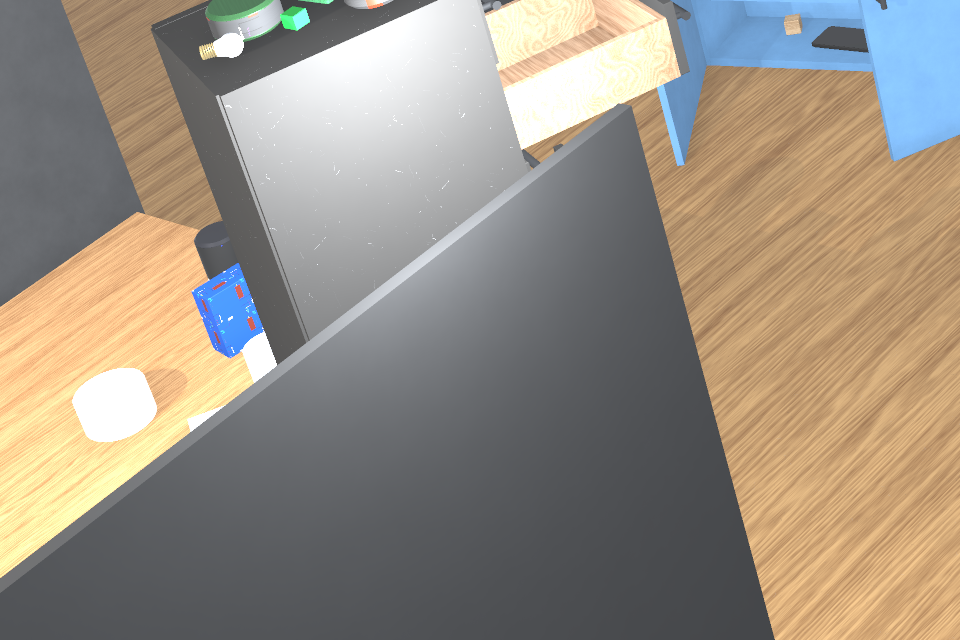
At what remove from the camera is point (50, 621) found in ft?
7.93

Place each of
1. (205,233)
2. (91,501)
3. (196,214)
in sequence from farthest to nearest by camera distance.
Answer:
(196,214) > (205,233) > (91,501)

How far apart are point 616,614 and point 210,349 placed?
0.73 meters

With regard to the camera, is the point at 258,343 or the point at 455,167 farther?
the point at 258,343

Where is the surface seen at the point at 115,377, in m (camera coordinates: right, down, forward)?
(-0.490, 0.077, 3.333)

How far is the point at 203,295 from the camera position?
10.963ft

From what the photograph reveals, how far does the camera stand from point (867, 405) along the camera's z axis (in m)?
3.98

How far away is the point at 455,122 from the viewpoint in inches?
110.46

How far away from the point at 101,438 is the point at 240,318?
252mm

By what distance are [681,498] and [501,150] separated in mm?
525

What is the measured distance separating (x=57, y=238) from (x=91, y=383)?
47.2cm

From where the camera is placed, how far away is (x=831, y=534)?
372.7cm

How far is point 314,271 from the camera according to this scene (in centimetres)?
280.9

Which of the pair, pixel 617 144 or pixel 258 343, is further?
pixel 258 343

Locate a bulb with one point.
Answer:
(223, 47)

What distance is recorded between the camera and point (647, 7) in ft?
9.61

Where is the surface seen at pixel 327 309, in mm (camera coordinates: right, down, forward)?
(-175, -12, 2836)

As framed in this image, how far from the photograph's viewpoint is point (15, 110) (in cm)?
363.4
